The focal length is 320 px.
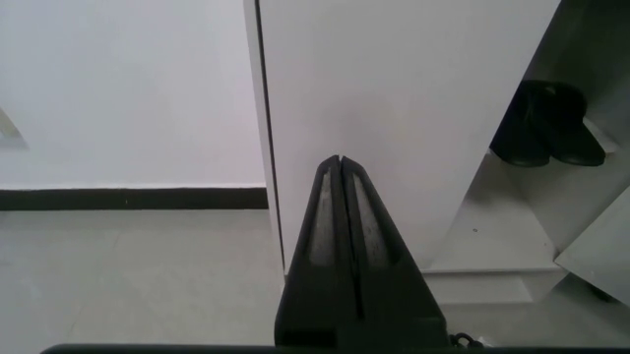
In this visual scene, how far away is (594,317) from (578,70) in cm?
48.7

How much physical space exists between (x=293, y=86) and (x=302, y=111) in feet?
0.090

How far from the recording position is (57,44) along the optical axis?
53.2cm

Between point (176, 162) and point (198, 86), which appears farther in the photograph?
point (176, 162)

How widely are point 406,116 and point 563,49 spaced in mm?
444

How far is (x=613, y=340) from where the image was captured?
59.9cm

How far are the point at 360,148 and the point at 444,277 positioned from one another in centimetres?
44.9

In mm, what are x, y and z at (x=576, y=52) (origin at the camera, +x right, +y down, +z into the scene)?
(432, -210, 526)

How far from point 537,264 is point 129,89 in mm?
791

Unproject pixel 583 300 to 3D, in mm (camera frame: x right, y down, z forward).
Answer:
(562, 250, 667)

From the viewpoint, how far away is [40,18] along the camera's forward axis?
0.505 m

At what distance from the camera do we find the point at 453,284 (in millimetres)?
654

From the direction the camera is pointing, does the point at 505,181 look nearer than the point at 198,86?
No

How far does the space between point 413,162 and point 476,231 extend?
32.7 centimetres

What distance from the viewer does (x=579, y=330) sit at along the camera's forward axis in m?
0.624

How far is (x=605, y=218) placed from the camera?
45.7 centimetres

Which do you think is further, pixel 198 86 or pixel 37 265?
pixel 37 265

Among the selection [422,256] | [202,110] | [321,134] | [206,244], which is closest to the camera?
[321,134]

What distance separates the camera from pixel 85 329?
0.606 metres

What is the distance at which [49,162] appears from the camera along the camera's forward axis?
708 millimetres

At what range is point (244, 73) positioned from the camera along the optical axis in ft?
1.861

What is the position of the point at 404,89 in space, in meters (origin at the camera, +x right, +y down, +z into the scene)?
(0.084, -0.084, 0.299)

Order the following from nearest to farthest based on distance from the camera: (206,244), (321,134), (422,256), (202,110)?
(321,134) → (422,256) → (202,110) → (206,244)
